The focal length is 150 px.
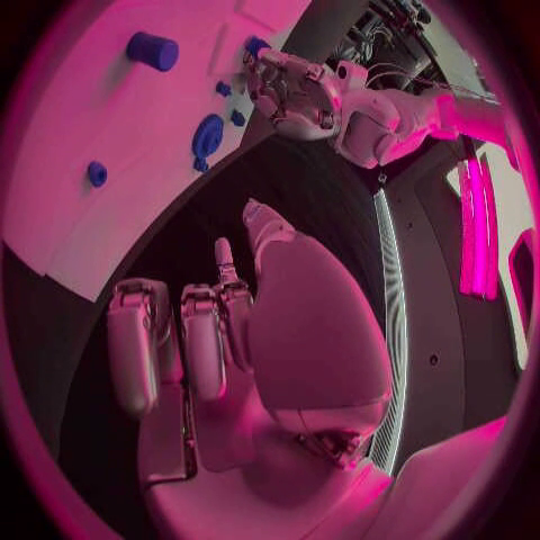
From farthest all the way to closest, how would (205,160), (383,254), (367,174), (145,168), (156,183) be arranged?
1. (367,174)
2. (383,254)
3. (205,160)
4. (156,183)
5. (145,168)

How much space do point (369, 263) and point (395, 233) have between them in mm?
672

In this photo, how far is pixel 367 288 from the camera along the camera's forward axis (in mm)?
1100

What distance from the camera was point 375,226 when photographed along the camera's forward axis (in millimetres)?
1572

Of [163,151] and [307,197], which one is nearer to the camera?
[163,151]

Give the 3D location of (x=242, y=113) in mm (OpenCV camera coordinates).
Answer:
(-46, -243, 233)

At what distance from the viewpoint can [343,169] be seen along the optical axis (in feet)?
5.252

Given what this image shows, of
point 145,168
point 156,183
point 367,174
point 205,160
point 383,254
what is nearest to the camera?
point 145,168

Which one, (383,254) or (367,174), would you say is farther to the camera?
(367,174)

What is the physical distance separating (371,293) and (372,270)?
215mm

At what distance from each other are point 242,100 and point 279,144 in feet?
3.495

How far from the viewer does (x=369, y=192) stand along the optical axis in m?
1.885

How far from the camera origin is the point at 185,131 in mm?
144

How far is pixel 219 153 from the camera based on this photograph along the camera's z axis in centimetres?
27.5

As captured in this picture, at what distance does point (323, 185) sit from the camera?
120.5cm

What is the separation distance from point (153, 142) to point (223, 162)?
0.235m

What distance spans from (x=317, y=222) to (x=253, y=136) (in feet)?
2.415

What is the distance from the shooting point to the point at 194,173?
23.4cm

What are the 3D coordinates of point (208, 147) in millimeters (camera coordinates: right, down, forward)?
(-86, -146, 190)

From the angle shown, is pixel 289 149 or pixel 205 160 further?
pixel 289 149

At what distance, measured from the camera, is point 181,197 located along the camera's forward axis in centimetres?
24.3

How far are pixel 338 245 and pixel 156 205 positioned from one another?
1.108m

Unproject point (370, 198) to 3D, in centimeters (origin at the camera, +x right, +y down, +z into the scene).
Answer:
(152.9, -83.3, 182.1)
